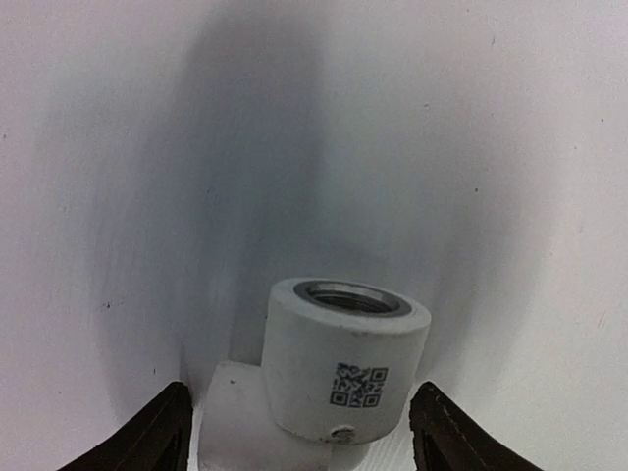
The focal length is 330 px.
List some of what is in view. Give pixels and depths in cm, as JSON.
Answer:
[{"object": "white pipe fitting", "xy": [343, 358], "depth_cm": 5.8}]

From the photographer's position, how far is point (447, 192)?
0.311ft

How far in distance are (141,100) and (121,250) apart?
45mm

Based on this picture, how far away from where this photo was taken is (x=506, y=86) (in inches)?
3.68

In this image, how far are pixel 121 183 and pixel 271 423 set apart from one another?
0.077 m

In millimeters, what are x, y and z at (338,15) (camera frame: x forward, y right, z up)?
(88, 10, 66)

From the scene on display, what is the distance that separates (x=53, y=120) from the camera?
3.33 inches

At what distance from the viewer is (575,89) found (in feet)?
0.313

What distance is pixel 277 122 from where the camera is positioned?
0.090m

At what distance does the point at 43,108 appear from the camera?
8.4 centimetres

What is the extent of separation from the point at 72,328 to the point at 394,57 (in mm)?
136

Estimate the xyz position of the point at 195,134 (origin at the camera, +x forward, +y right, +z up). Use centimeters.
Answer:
(8.9, -3.1, 2.7)

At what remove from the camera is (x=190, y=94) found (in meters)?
0.088

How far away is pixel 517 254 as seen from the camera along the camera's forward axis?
98 millimetres

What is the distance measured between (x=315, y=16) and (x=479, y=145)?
0.065m
